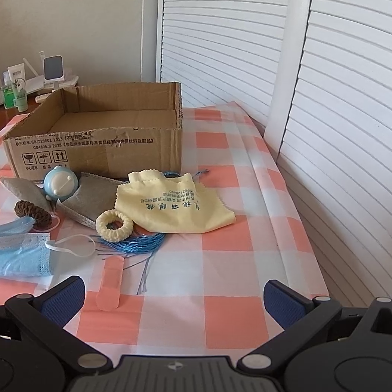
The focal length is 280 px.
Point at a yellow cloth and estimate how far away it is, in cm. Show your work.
Position in the image: (173, 203)
Endpoints: (115, 197), (229, 208)
Span in the image = sqrt((229 - 115)**2 + (208 - 197)**2) = 115 px
True span ~ 13.5 cm
Distance from the camera = focal length * true span / span in the image = 280 * 13.5 / 115 = 32.9 cm
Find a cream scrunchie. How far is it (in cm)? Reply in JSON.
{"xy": [114, 225], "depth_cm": 31.4}
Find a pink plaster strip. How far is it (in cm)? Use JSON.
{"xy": [110, 285], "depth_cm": 25.2}
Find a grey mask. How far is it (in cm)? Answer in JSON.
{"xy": [87, 199], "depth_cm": 32.1}
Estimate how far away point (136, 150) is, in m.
0.343
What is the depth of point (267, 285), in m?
0.134
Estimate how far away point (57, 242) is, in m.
0.289
